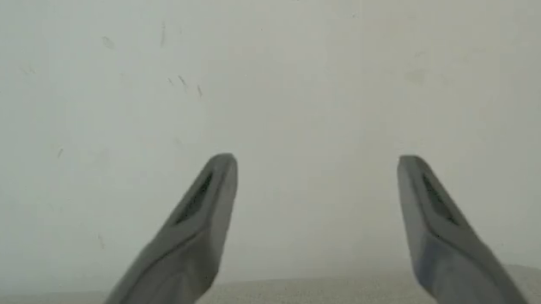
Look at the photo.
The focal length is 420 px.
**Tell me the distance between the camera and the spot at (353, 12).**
In this image, the depth of the spot at (353, 12) is roughly 47.5cm.

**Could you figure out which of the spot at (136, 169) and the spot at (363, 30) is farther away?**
Between the spot at (136, 169) and the spot at (363, 30), the one lying at greater depth is the spot at (136, 169).

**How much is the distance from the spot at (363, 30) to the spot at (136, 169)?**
The direct distance between the spot at (363, 30) and the spot at (136, 169) works out to 32.7cm.

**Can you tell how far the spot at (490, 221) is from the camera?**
The distance from the camera to the spot at (490, 221) comes out to 53.5cm.

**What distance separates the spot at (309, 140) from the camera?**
From the lens, the spot at (309, 140) is about 52.4cm away.

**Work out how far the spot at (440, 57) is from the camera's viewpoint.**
The spot at (440, 57) has a depth from the camera of 48.1cm.

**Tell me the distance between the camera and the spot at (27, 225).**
The camera is separated from the spot at (27, 225) by 59.3cm.

